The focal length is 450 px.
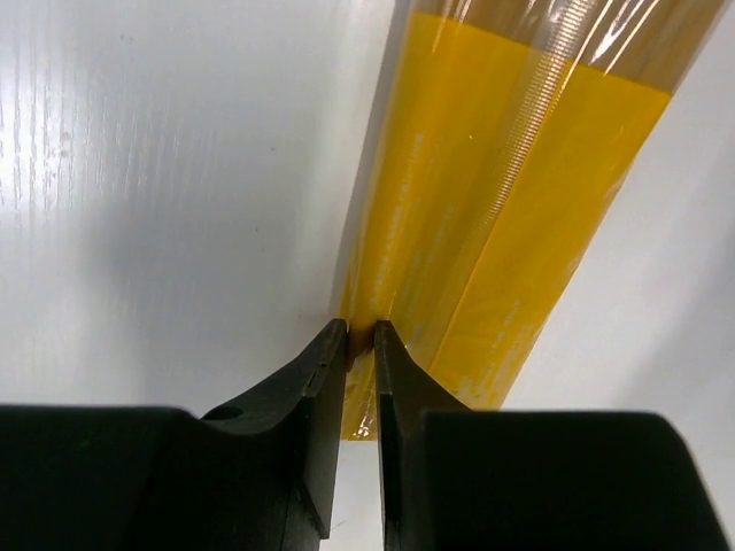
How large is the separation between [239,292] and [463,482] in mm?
134

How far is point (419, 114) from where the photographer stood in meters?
0.12

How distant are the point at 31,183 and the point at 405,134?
10.5 centimetres

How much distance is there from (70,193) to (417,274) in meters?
0.10

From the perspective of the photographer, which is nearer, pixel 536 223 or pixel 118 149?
pixel 118 149

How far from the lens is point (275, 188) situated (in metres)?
0.14

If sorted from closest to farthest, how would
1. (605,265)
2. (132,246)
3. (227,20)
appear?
(227,20) → (132,246) → (605,265)

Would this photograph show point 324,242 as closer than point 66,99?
No

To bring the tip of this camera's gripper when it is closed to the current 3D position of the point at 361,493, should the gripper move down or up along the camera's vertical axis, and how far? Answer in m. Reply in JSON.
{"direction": "down", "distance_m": 0.092}

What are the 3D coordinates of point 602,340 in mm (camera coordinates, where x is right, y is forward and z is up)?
(101, 201, -31)

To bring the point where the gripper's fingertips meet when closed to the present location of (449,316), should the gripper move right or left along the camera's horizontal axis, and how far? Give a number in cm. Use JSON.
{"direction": "right", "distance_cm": 3.1}

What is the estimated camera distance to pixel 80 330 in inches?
5.89

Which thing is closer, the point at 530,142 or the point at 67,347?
the point at 530,142

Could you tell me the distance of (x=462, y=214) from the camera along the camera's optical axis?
0.14m

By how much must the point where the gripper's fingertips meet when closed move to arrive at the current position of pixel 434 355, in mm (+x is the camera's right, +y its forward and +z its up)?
(26, 12, -11)

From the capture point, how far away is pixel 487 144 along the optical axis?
129mm

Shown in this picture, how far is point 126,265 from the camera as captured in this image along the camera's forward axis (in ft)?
0.46

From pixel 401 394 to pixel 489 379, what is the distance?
0.337 ft

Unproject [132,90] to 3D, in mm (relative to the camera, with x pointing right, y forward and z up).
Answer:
(-64, 117, 48)

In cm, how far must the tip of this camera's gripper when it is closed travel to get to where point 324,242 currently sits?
3.1

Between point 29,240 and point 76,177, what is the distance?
0.03m

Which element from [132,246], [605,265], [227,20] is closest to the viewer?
[227,20]

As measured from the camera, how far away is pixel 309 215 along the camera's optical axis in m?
0.14

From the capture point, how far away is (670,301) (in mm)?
197

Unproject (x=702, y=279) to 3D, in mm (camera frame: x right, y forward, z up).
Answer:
(141, 194, -3)

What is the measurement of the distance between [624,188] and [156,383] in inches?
7.34

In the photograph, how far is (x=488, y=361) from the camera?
0.17m
